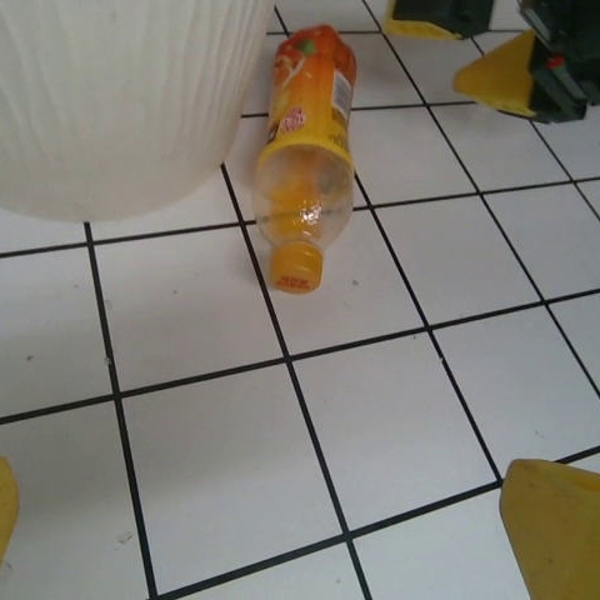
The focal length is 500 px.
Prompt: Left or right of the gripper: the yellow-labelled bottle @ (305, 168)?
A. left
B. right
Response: B

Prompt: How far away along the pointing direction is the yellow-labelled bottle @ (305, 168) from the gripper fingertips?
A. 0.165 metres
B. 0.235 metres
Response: B

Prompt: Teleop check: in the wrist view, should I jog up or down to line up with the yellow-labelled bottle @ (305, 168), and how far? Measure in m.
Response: Up by 0.012 metres

